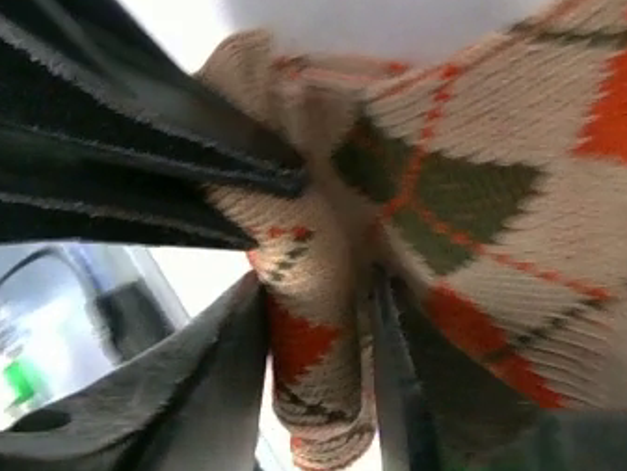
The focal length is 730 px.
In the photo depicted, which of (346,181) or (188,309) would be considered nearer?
(346,181)

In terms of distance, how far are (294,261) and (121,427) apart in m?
0.058

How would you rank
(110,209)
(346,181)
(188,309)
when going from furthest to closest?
(188,309)
(346,181)
(110,209)

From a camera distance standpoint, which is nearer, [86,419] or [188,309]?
[86,419]

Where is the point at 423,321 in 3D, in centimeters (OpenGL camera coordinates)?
(1.7, -1.3, -11.4)

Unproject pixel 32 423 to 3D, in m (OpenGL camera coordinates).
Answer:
(-0.028, -0.019, -0.076)

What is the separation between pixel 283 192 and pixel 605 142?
0.185 feet

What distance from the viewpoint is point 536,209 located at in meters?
0.101

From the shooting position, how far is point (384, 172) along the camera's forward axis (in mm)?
123

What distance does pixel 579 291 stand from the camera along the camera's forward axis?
0.104m

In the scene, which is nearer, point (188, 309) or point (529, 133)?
point (529, 133)

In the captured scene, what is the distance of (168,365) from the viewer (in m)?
0.096

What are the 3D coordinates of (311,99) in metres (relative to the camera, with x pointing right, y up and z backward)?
(0.000, 0.025, -0.134)

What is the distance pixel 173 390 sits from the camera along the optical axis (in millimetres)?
87

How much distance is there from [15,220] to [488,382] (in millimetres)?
68

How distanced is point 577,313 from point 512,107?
0.033 meters

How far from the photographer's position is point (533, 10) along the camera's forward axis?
100 mm

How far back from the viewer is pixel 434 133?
107mm

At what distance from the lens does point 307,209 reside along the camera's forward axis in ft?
0.423

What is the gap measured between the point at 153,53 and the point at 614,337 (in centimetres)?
8.9

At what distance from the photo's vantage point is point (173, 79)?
0.423ft

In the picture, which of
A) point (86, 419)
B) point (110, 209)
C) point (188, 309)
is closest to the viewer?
point (86, 419)

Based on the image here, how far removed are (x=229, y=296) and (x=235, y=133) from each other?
2.8cm
